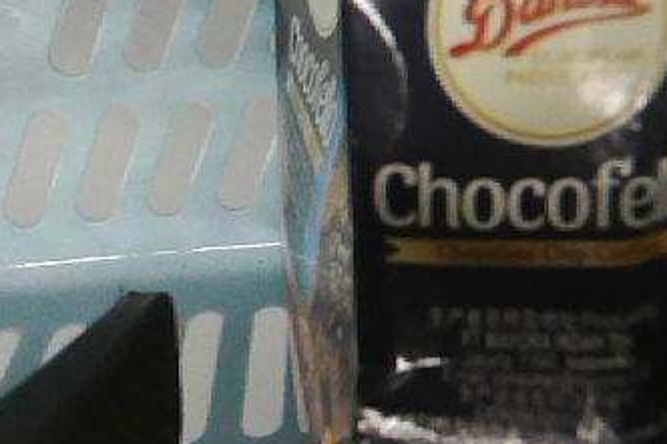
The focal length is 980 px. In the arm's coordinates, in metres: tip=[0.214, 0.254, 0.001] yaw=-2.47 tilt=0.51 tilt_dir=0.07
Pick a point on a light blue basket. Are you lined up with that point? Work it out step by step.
Light blue basket: pixel (31, 97)
Spot straight below the gripper: (433, 357)
Error right in the picture ≈ -0.148 m
Error up in the picture ≈ 0.018 m
Picture right, in the arm's axes = (cos(yaw), sin(yaw)) = (cos(-2.47), sin(-2.47)) = (-0.783, -0.622)
Picture up, in the arm's axes = (-sin(yaw), cos(yaw)) = (0.622, -0.783)
Move = error right × picture right + error up × picture up = -0.148 × (-0.783, -0.622) + 0.018 × (0.622, -0.783) = (0.127, 0.078) m
Target = tip + move = (0.214, 0.254) + (0.127, 0.078) = (0.341, 0.332) m
Length of the move = √(0.127² + 0.078²) = 0.149 m
Lined up (within 0.02 m)? 0.149 ≥ 0.02, so no
